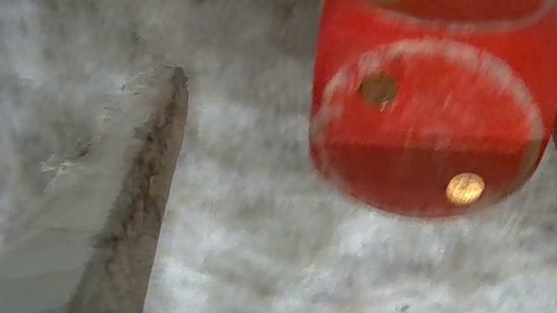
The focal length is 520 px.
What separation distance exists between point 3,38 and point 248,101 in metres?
0.08

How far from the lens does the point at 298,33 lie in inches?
5.72

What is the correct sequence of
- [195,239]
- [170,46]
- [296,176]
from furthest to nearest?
[195,239]
[296,176]
[170,46]

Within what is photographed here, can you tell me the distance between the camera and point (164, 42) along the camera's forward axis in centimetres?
15.6

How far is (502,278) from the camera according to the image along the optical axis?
191mm

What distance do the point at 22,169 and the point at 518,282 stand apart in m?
0.19

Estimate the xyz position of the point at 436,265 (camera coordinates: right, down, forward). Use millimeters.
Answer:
(60, 41, 193)

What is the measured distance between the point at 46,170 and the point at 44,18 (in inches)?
2.54

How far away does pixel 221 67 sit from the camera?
0.16m

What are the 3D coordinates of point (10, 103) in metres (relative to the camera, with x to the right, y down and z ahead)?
(-0.091, -0.019, 0.183)

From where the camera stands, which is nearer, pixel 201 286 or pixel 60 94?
pixel 60 94

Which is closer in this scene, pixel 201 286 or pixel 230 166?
pixel 230 166

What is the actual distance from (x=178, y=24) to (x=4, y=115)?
7.9 centimetres

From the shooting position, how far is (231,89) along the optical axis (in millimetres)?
162

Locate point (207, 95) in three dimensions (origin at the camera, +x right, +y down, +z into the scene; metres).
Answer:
(-0.022, -0.020, 0.165)

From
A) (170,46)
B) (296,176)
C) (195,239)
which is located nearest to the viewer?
(170,46)

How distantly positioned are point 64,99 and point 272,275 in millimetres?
104

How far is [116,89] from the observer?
170 millimetres

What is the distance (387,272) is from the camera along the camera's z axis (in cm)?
20.1

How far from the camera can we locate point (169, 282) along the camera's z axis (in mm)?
231

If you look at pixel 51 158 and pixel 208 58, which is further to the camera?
pixel 51 158

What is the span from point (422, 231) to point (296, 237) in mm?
47

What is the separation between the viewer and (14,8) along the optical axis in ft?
0.52
